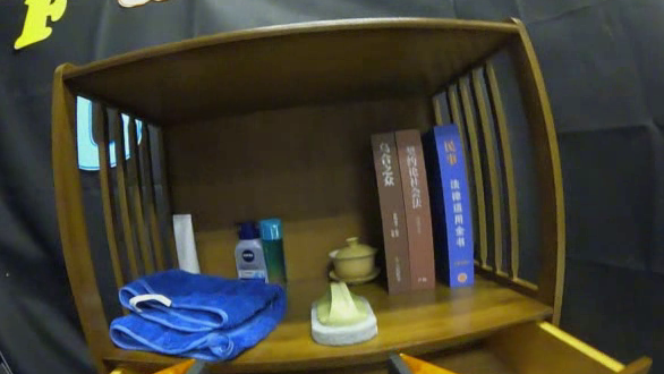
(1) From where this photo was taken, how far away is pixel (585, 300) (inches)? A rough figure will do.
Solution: Roughly 31 in.
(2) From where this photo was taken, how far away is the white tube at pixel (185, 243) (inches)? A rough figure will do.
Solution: Roughly 23 in.
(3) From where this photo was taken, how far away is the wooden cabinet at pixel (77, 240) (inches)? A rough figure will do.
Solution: Roughly 13 in.
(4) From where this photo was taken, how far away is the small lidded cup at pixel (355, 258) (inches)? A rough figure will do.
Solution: Roughly 24 in.
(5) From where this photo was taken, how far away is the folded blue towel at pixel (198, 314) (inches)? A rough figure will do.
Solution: Roughly 15 in.
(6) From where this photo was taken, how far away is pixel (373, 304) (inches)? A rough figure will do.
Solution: Roughly 19 in.
